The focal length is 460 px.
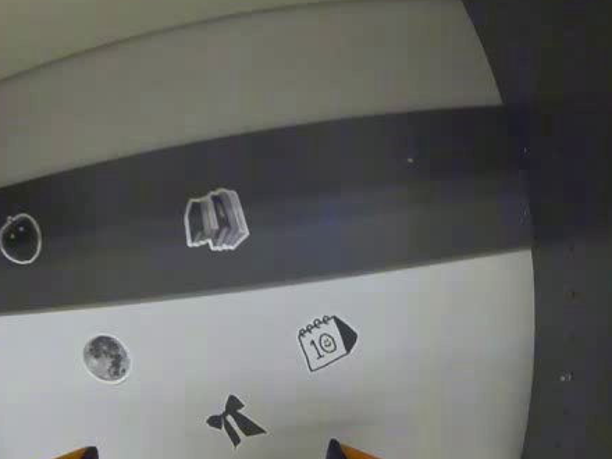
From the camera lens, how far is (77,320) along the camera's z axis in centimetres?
29.6

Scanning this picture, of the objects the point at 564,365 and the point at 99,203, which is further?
the point at 99,203

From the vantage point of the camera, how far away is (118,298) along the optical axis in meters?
0.298

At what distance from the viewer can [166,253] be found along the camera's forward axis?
0.984 ft

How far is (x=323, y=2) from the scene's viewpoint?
31.3 cm

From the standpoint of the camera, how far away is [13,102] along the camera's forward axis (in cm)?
30.5

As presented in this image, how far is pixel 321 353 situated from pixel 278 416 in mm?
63

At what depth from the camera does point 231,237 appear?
0.301 meters

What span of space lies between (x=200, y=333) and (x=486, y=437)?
24.9cm

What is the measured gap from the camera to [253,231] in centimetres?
30.2

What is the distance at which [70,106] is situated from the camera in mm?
305

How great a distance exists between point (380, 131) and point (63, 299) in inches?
10.87

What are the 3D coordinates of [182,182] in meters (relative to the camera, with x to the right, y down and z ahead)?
(-0.086, -0.038, 0.302)

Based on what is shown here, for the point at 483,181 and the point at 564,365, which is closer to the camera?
the point at 564,365

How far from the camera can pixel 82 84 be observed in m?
0.306

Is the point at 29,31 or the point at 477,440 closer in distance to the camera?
the point at 29,31

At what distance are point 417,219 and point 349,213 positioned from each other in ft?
0.160

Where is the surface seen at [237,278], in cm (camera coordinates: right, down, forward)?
(-4.7, 3.9, 30.0)

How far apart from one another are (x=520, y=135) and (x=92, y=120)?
1.056ft

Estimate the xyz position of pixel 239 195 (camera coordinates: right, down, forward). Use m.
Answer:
(-0.045, -0.027, 0.303)

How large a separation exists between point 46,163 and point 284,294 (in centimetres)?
21.8
